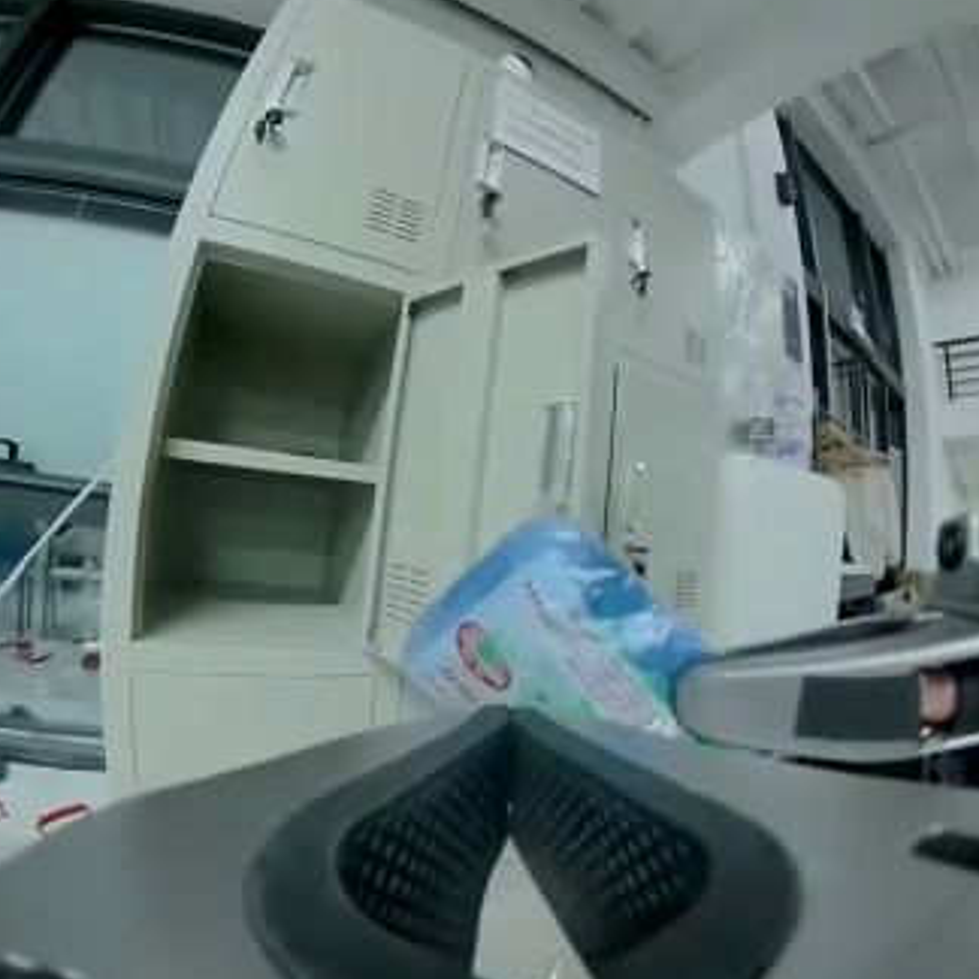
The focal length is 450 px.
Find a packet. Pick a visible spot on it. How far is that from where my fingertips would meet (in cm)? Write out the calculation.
Where the fingertips would meet: pixel (538, 694), depth ≈ 11.0 cm
Packet: pixel (554, 630), depth ≈ 15.3 cm
Ahead = object depth - fingertip depth = 15.3 - 11.0 = 4.3 cm
Right of the fingertips ≈ 0.8 cm
Down from the fingertips ≈ -0.3 cm
Total distance = √(ahead² + right² + down²) = √(4.3² + 0.8² + (-0.3)²) = 4.4 cm
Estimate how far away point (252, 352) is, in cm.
77.8
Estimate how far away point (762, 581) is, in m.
0.838
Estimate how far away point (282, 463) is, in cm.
49.9
